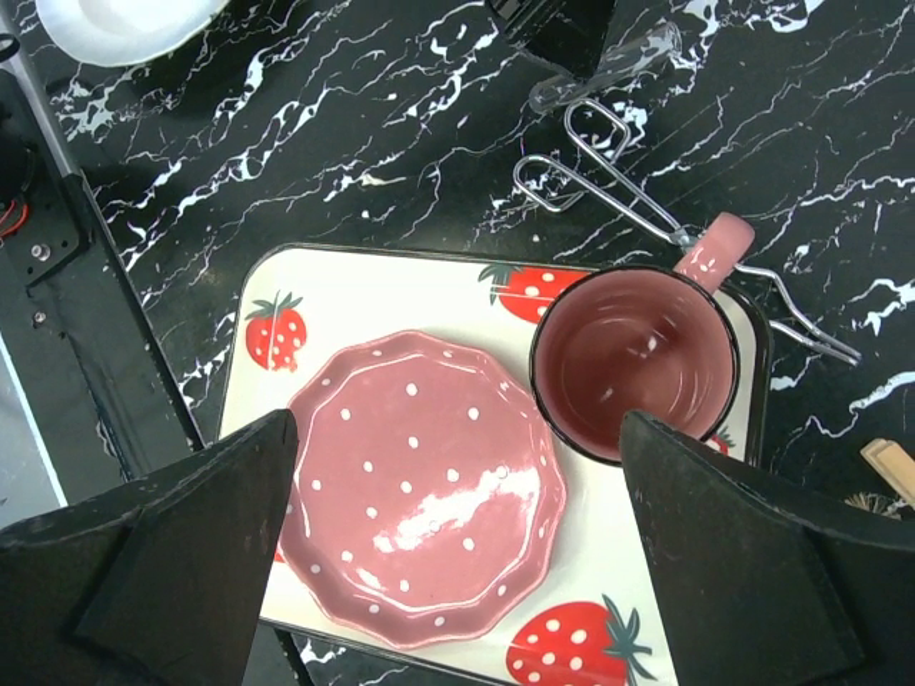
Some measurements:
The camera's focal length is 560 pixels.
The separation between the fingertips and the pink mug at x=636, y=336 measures 22.5 cm.
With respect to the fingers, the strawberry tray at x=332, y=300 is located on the left.
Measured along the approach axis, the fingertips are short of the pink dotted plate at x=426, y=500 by 7.8 cm.
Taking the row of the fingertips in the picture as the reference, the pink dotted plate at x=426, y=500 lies below it.
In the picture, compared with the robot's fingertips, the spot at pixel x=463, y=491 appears lower.
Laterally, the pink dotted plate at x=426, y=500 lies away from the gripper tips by 2.2 cm left.
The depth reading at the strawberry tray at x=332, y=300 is 40.2 cm.
